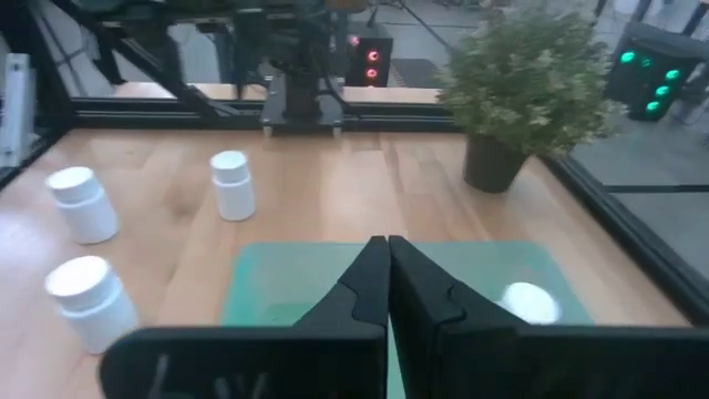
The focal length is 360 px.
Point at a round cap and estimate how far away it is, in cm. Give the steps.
Pixel: (229, 162)
Opposite edges: (212, 168), (247, 165)
Size in pixels = sqrt((247 - 212)**2 + (168 - 165)**2) = 35 px
True size ~ 3.5 cm
Depth = focal length * true size / size in pixels = 360 * 3.5 / 35 = 36.0 cm
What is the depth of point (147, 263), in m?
0.347
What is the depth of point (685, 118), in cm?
295.9
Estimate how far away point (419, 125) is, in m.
0.595
